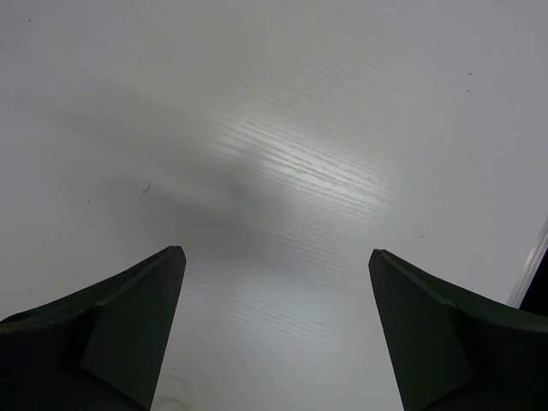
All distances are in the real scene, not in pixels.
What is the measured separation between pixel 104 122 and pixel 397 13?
259 mm

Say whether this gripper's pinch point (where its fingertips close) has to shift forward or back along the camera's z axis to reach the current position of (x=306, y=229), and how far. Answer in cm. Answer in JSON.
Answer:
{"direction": "forward", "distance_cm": 15.2}

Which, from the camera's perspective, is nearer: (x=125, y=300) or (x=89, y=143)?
(x=125, y=300)

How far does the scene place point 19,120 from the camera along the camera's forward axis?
26.6 centimetres

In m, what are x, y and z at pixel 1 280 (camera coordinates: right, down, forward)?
(-0.238, 0.060, 0.284)

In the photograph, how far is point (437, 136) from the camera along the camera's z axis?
11.73 inches

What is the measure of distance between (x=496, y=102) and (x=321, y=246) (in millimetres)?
202

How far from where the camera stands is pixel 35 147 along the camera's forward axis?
0.888 feet

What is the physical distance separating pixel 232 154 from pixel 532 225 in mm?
291

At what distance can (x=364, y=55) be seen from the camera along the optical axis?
282 mm

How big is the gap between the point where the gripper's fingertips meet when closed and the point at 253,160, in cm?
15.4

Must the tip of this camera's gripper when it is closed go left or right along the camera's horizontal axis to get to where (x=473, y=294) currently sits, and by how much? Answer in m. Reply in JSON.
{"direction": "right", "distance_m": 0.057}

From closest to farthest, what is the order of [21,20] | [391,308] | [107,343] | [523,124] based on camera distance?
[107,343] < [391,308] < [21,20] < [523,124]

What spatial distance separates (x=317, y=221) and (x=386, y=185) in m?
0.070

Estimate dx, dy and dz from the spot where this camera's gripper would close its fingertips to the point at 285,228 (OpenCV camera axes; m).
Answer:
(0.007, -0.005, 0.150)

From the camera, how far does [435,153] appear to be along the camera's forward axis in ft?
0.985

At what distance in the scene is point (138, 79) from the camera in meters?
0.270

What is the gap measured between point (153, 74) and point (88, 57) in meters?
0.051

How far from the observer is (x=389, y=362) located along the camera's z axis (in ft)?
1.084

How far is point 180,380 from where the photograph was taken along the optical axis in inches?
12.36

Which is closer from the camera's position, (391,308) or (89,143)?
(391,308)

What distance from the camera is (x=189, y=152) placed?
282mm

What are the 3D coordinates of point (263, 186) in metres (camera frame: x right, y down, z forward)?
(-0.015, -0.020, 0.292)

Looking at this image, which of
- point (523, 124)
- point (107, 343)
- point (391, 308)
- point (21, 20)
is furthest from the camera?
point (523, 124)

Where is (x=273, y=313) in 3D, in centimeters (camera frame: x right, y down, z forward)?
(-0.6, 9.6, 31.1)

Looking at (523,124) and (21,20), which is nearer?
(21,20)

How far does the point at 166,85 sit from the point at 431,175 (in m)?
0.241
